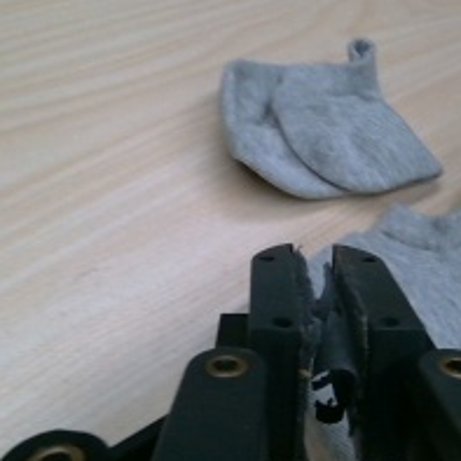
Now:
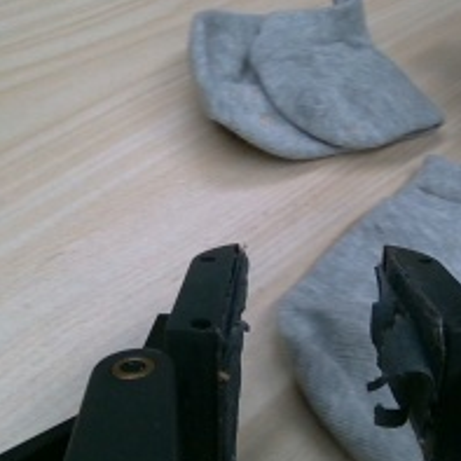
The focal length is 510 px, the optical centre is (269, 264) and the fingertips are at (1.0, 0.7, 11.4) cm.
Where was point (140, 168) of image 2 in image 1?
[168, 197]
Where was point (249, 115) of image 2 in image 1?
[269, 157]
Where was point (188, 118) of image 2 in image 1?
[212, 154]
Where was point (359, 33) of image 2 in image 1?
[370, 88]
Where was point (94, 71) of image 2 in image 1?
[131, 106]
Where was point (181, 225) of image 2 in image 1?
[202, 251]
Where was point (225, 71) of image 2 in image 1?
[249, 114]
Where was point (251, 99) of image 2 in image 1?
[271, 142]
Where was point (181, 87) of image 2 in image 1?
[207, 126]
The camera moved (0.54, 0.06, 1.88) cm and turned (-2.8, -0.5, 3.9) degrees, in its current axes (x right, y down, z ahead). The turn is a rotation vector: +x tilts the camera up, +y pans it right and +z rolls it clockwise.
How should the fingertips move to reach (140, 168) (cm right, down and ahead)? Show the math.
Match in image 1: (168, 197)
Lens distortion: small
With the camera's turn undone = (168, 197) rotated by (2.8, 0.5, -3.9) degrees = (167, 179)
Parallax in x = 167 - 140 = 27 px
Pixels from centre = 167 - 269 = -102 px
Depth = (focal length * move right - pixels from centre * move ahead) / parallax = (510 * 0.54 - (-102) * 1.88) / 27 = (275.4 - (-191.76)) / 27 = 467.16 / 27 = 17.3 cm
Right of the camera = (x - centre x) * depth / focal length = (140 - 269) * 17.3 / 510 = -4.4 cm
Down from the camera = (y - centre y) * depth / focal length = (168 - 264) * 17.3 / 510 = -3.3 cm
From the fingertips = (right, down, depth) - fingertips = (-4.4, -3.3, 17.3) - (1.0, 0.7, 11.4) = (-5.4, -4.0, 5.9) cm
Would the fingertips close on that exact spot? no
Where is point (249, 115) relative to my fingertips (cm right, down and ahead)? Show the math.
Match in image 1: (269, 157)
Lens distortion: small
With the camera's turn undone = (269, 157) rotated by (2.8, 0.5, -3.9) degrees = (265, 131)
Parallax in x = 265 - 249 = 16 px
Pixels from centre = 265 - 269 = -4 px
Depth = (focal length * move right - pixels from centre * move ahead) / parallax = (510 * 0.54 - (-4) * 1.88) / 16 = (275.4 - (-7.52)) / 16 = 282.92 / 16 = 17.7 cm
Right of the camera = (x - centre x) * depth / focal length = (249 - 269) * 17.7 / 510 = -0.7 cm
Down from the camera = (y - centre y) * depth / focal length = (115 - 264) * 17.7 / 510 = -5.2 cm
From the fingertips = (right, down, depth) - fingertips = (-0.7, -5.2, 17.7) - (1.0, 0.7, 11.4) = (-1.7, -5.9, 6.3) cm
Would the fingertips close on that exact spot? no
